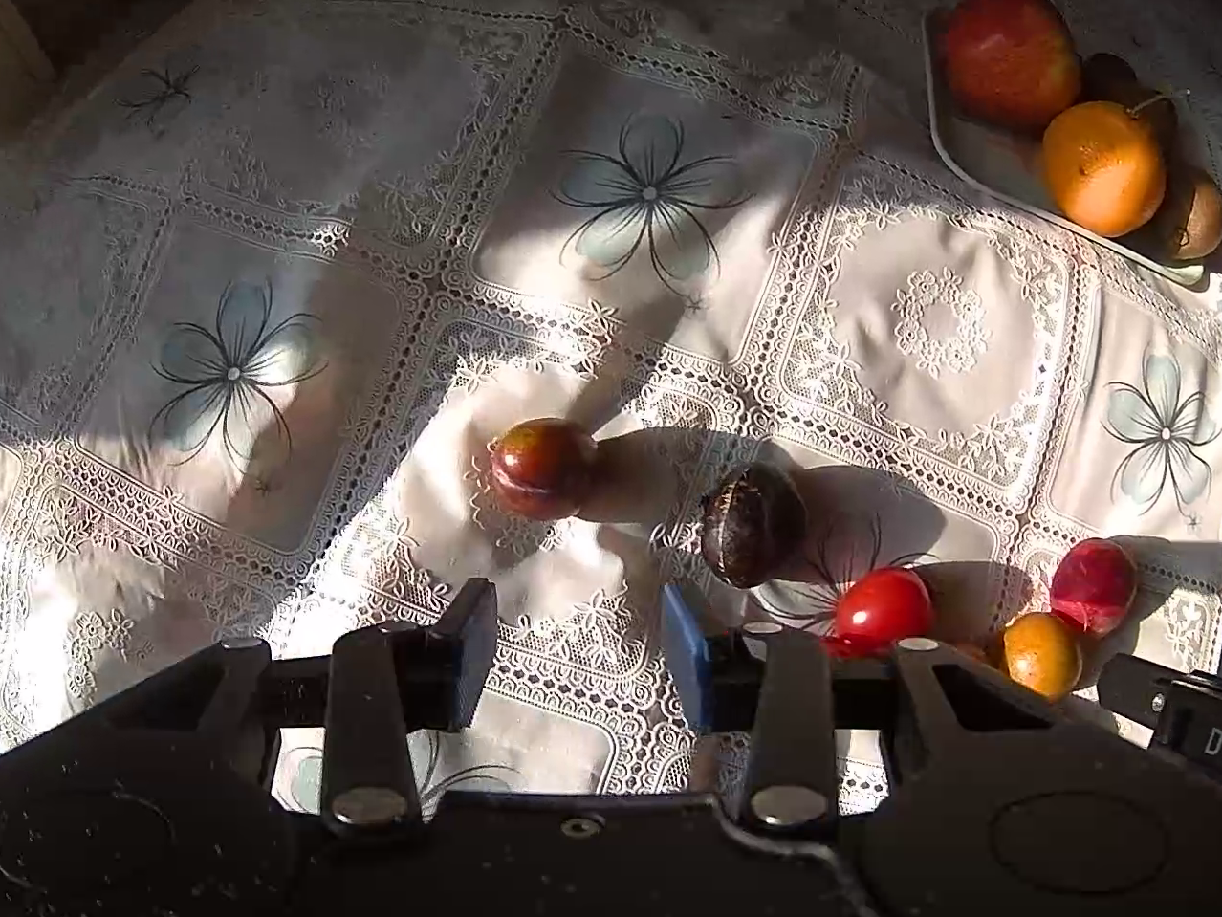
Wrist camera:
### width check, the dark glossy fruit located at (545,458) vs 0.07 m: is it wider
True or false?
False.

### Please determine how far apart the red fruit located at (1007,49) and the dark glossy fruit located at (545,458) are. [metres]
0.273 m.

### The tray and the dark glossy fruit located at (545,458): which is further from the camera?
The tray.

